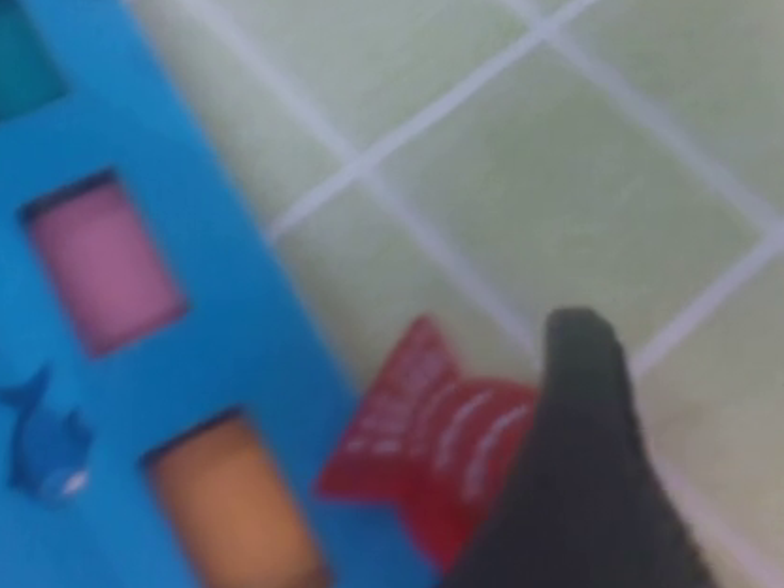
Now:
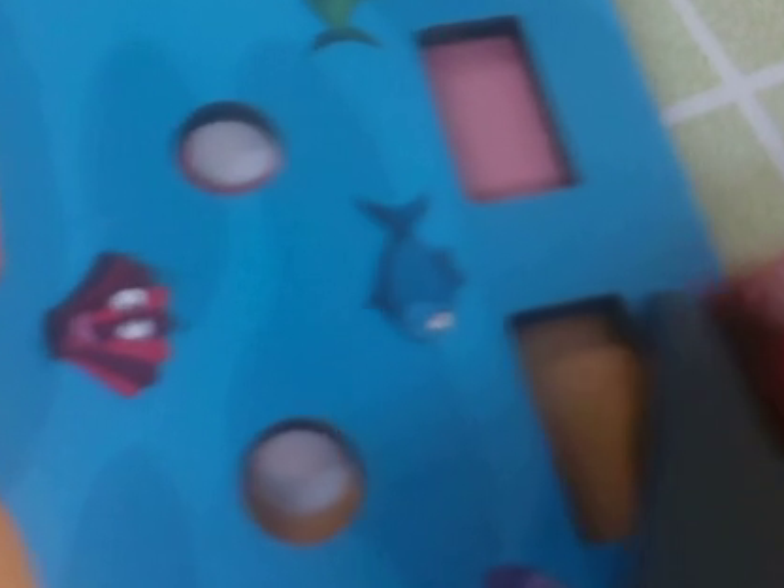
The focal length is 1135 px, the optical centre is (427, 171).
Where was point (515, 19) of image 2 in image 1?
[112, 170]
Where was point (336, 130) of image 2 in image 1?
out of view
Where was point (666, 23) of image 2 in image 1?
[274, 126]
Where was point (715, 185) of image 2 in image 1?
[343, 270]
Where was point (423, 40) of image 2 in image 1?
[26, 214]
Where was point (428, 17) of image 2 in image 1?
[31, 190]
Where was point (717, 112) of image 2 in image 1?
[335, 198]
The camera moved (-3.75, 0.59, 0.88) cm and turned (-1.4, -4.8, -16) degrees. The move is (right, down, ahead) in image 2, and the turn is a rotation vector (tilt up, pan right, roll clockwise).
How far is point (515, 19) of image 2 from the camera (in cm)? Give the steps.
In image 1: (112, 170)
Lens distortion: small
With the camera's turn undone = (112, 170) rotated by (1.4, 4.8, 16) degrees = (227, 71)
Disparity in x = 227 - 515 = -288 px
Pixels from centre = 227 - 427 = -200 px
Depth = (focal length * move right - pixels from centre * move ahead) / disparity = (1135 * (-3.75) - (-200) * 0.88) / (-288) = (-4256.25 - (-176)) / (-288) = -4080.25 / (-288) = 14.2 cm
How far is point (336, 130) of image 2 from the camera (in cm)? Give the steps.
In image 1: out of view, so can't triangulate
Estimated depth ≈ 13.5 cm
